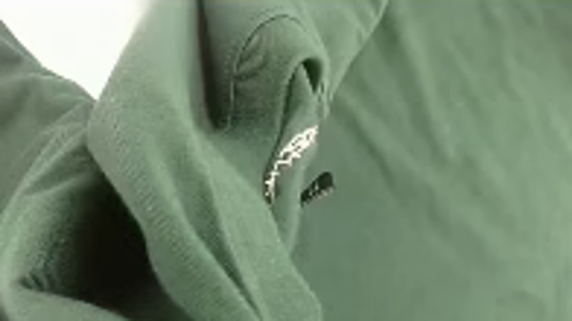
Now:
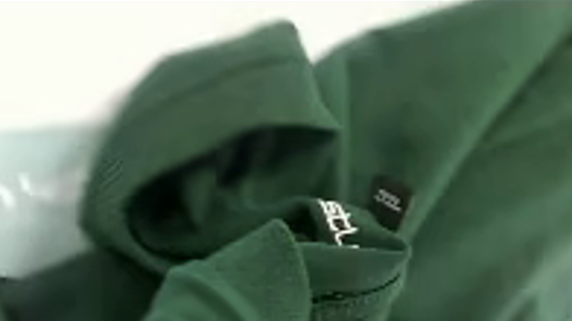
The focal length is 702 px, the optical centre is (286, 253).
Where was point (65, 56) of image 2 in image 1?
out of view
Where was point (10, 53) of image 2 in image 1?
out of view
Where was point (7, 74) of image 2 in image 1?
out of view
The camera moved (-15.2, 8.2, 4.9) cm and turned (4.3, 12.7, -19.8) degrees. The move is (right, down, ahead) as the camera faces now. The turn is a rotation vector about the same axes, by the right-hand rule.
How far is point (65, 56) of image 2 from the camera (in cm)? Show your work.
Same point in image 1: out of view, so can't triangulate
Depth by eye ≈ 20.7 cm
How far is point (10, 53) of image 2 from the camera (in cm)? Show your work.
Same point in image 1: out of view, so can't triangulate
Depth by eye ≈ 19.8 cm
